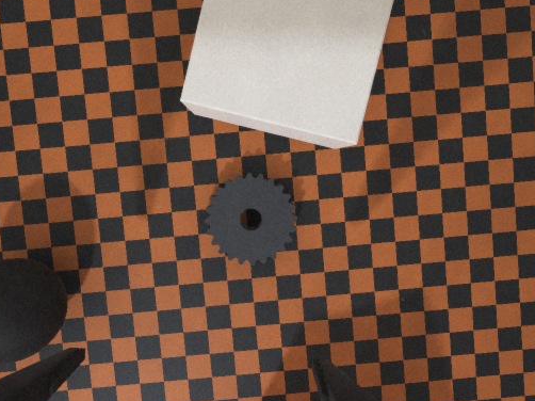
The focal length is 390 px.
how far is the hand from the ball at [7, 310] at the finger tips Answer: About 7.5 centimeters
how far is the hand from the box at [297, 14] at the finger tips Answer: About 13.3 centimeters
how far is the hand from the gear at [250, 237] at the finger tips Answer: About 5.5 centimeters
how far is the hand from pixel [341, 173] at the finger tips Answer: About 10.3 centimeters
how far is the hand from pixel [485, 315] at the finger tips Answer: About 14.2 centimeters
